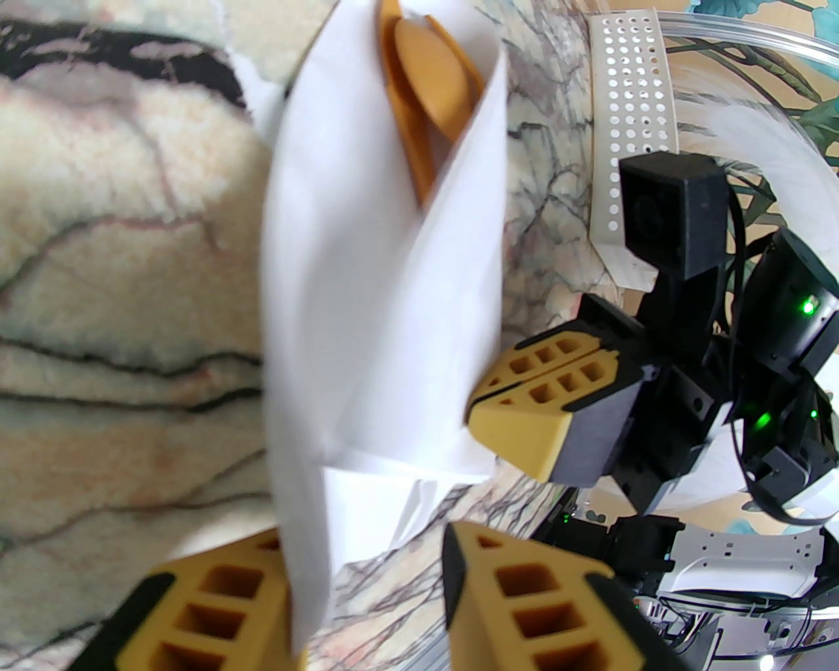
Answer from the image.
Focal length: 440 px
In this image, the depth of the napkin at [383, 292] is roughly 5.1 inches.
